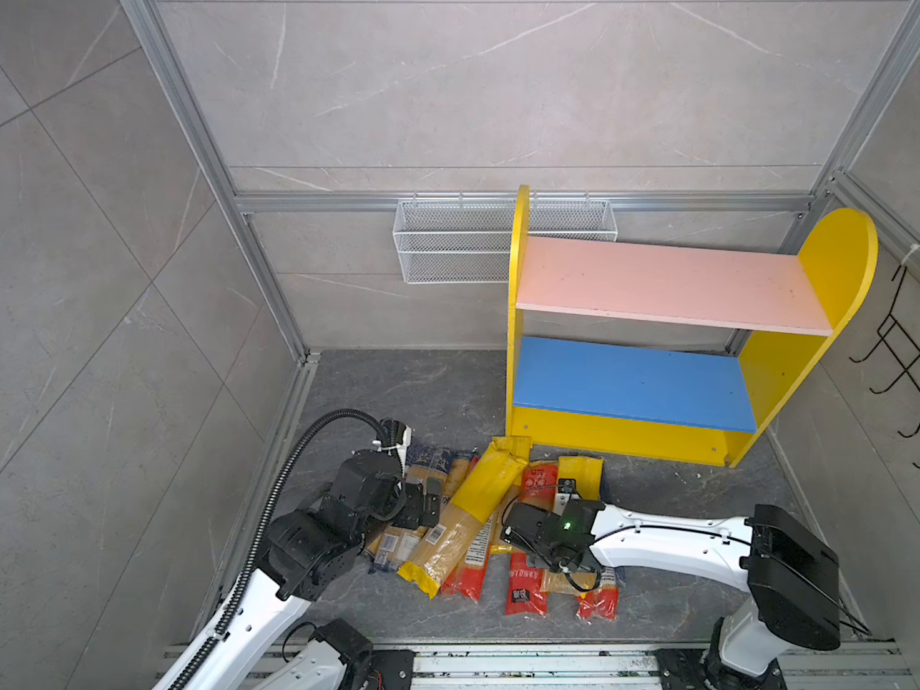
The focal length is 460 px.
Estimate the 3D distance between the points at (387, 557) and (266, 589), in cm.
42.5
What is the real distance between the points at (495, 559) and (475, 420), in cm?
33.2
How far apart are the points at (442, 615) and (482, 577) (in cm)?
9.4
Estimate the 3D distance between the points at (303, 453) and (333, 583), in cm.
48.7
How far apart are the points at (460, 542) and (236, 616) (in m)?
0.448
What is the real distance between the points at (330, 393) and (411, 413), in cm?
22.1
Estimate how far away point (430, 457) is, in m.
0.959
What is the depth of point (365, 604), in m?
0.826
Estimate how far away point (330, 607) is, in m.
0.823
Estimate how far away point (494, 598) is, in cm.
83.2
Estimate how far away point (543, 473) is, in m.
0.920
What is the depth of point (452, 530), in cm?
84.2
